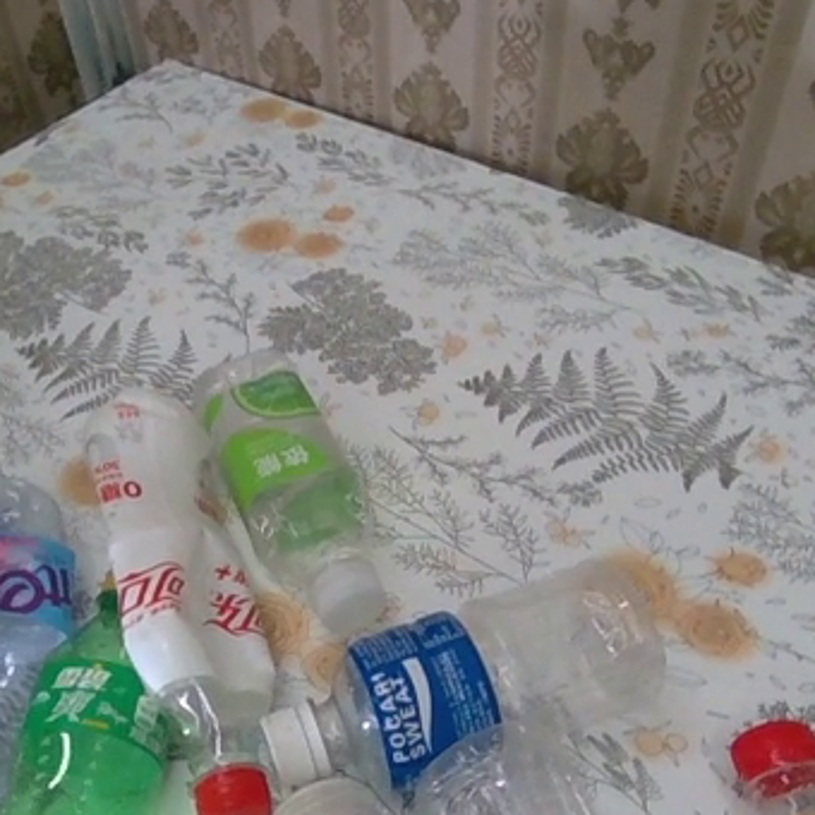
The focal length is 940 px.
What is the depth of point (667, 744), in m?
0.395
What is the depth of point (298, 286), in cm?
62.3
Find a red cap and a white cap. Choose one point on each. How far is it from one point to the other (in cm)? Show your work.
Red cap: at (231, 799), depth ≈ 35.5 cm
White cap: at (348, 598), depth ≈ 41.3 cm
Difference across the image ≈ 8.6 cm
Depth difference = 41.3 - 35.5 = 5.8 cm
Distance = √(difference across the image² + depth difference²) = √(8.6² + 5.8²) = 10.4 cm
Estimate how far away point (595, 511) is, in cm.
47.7
